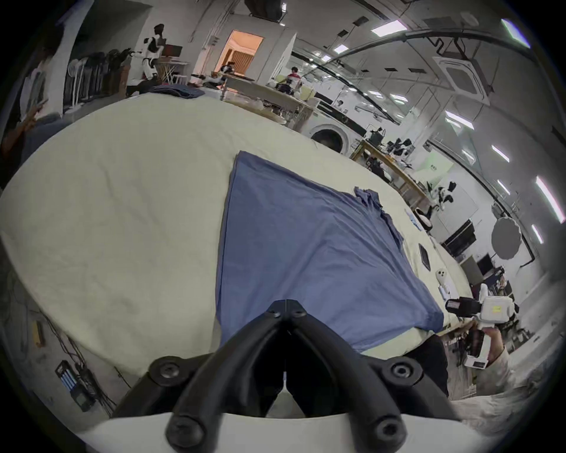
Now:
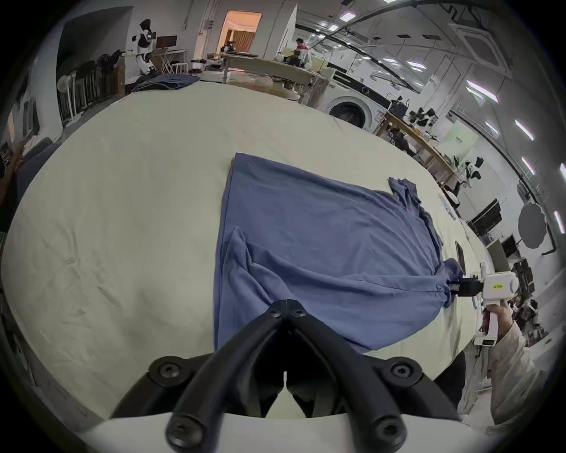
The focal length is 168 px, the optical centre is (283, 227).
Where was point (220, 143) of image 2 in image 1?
[227, 144]
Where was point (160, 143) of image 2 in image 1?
[182, 135]
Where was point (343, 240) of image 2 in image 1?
[314, 216]
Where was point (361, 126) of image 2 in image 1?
[338, 151]
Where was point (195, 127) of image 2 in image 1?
[208, 130]
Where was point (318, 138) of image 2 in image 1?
[299, 153]
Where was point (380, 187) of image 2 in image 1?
[345, 191]
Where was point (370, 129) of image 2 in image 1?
[346, 154]
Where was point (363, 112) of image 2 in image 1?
[342, 139]
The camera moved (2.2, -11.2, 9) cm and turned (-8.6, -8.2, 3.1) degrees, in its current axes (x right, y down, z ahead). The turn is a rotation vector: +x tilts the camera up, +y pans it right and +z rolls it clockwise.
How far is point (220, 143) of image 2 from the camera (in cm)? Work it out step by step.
Same point in image 1: (227, 144)
Lens distortion: too large to triangulate
Estimated depth ≈ 31.7 cm
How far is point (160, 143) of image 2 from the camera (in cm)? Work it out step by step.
Same point in image 1: (182, 135)
Lens distortion: too large to triangulate
Estimated depth ≈ 26.0 cm
